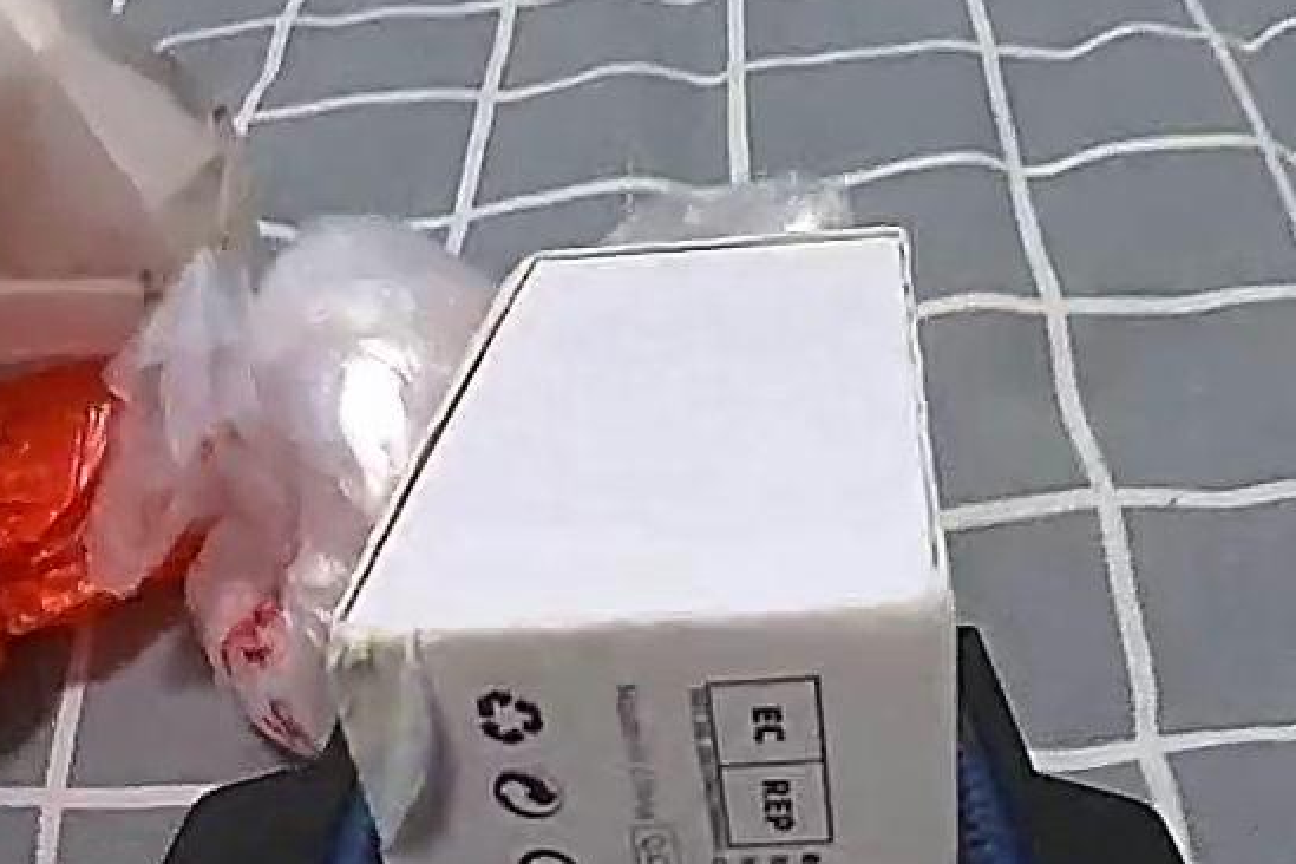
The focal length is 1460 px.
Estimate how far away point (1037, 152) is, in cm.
25.7
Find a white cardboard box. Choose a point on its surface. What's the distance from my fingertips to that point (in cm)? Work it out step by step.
Where the fingertips would meet: pixel (701, 716), depth ≈ 12.9 cm
White cardboard box: pixel (648, 626), depth ≈ 9.0 cm
Ahead = object depth - fingertip depth = 9.0 - 12.9 = -3.9 cm
Right of the fingertips ≈ -0.4 cm
Down from the fingertips ≈ -1.7 cm
Straight-line distance = √(ahead² + right² + down²) = √((-3.9)² + (-0.4)² + (-1.7)²) = 4.3 cm
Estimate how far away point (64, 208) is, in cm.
16.5
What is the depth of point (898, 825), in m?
0.09
